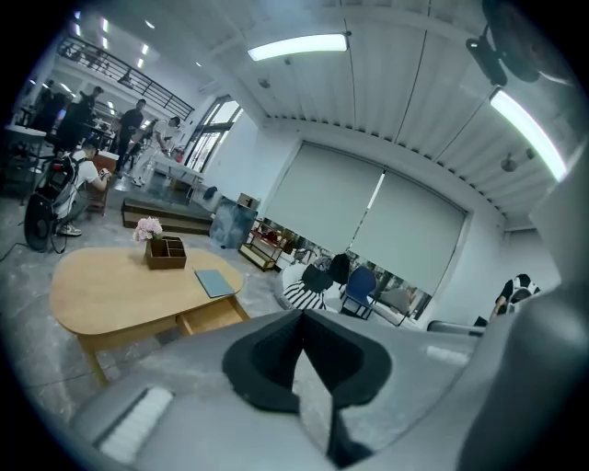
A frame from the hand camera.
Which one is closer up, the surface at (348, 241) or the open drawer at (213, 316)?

The open drawer at (213, 316).

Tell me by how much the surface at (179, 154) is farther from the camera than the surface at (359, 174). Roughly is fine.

6 ft.

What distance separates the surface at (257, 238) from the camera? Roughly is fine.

8 ft.

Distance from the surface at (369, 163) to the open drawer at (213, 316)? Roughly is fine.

10 ft.

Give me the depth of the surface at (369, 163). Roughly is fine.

7 ft.

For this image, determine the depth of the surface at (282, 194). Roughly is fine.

9 ft.

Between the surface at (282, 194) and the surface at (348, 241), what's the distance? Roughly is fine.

5 ft.

